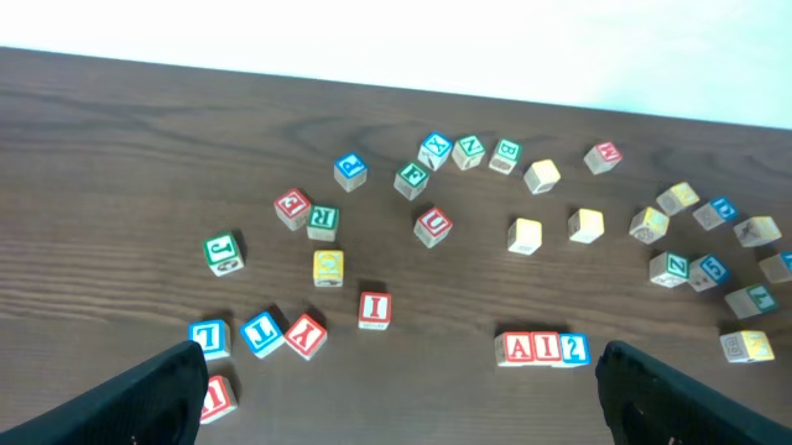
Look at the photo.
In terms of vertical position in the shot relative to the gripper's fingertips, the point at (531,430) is further down.
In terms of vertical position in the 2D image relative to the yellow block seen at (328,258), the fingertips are further down.
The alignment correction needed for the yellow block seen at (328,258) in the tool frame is 7.3 centimetres to the left and 14.7 centimetres down.
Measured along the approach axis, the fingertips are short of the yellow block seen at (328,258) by 29.1 centimetres.
